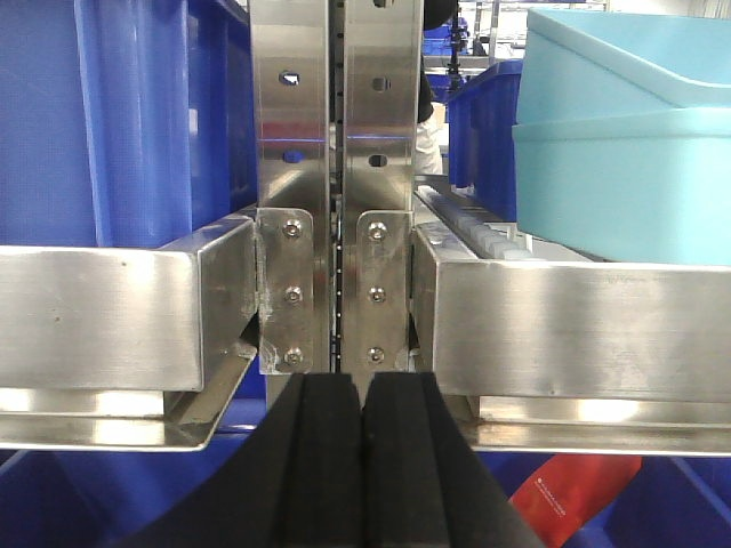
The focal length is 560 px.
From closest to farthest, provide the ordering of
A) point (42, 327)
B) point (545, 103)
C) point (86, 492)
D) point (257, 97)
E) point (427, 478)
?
point (427, 478), point (42, 327), point (257, 97), point (545, 103), point (86, 492)

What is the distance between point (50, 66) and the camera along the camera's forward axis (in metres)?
0.294

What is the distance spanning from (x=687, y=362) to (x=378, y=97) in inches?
8.94

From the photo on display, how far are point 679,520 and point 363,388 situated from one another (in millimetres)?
674

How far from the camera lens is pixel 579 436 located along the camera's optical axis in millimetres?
295

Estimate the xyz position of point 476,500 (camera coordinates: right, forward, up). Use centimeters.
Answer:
(1.6, 7.5, -3.3)

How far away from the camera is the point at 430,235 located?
0.350 meters

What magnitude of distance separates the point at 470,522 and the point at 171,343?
21.7cm

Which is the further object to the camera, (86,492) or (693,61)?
(86,492)

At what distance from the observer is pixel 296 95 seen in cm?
35.0

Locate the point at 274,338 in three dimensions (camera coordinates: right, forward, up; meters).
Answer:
(-0.056, 0.405, -0.065)

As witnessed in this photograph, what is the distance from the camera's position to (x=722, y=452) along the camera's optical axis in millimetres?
290

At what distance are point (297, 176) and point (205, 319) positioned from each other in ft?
0.413

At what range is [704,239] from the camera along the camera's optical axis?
29.3 centimetres

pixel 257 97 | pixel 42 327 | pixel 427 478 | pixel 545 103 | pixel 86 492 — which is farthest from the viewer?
pixel 86 492

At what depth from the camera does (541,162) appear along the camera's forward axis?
46.8 cm

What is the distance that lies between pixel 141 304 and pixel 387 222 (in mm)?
175

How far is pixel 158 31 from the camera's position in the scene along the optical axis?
31.4cm

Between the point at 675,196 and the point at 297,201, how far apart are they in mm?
219

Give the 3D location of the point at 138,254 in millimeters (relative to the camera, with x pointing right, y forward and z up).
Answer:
(-98, 259, -2)

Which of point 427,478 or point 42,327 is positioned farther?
point 42,327

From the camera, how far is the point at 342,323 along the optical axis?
0.398 m

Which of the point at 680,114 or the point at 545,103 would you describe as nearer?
the point at 680,114
